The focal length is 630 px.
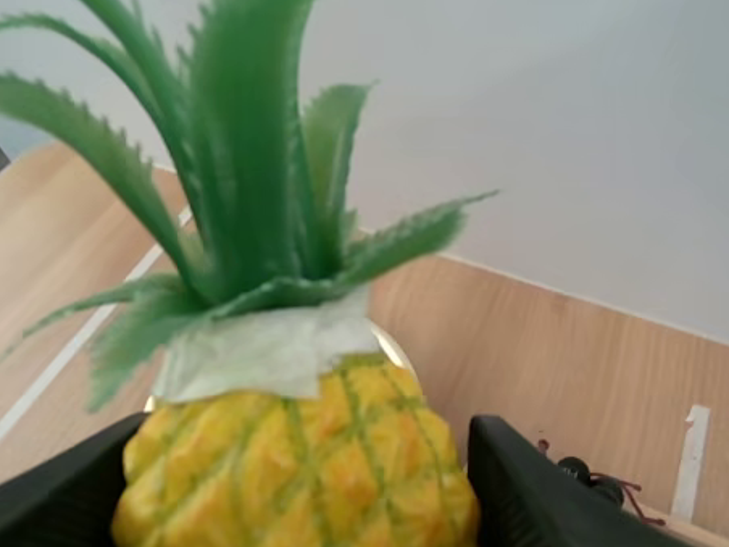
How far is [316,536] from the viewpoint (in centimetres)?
8.2

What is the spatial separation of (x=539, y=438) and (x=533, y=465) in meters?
0.347

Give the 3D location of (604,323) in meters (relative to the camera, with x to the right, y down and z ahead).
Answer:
(0.181, 0.038, 0.467)

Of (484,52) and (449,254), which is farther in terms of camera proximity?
(449,254)

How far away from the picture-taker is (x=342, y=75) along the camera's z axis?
16.56 inches

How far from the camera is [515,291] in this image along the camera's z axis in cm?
49.4

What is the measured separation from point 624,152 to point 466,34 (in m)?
0.115

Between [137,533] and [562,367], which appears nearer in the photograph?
[137,533]

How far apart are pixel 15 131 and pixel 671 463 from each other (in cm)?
71.6

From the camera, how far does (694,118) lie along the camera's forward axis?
32.7 centimetres

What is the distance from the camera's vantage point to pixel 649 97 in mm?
329

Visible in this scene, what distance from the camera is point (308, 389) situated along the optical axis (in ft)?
0.306

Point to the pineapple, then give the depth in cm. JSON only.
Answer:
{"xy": [300, 499], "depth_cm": 8.4}

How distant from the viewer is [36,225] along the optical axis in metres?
0.594

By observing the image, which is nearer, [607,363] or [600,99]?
[600,99]

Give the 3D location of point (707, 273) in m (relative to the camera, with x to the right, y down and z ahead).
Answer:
(0.227, 0.000, 0.405)

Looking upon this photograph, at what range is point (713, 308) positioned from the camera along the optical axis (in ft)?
1.397

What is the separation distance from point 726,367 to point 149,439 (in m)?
0.447
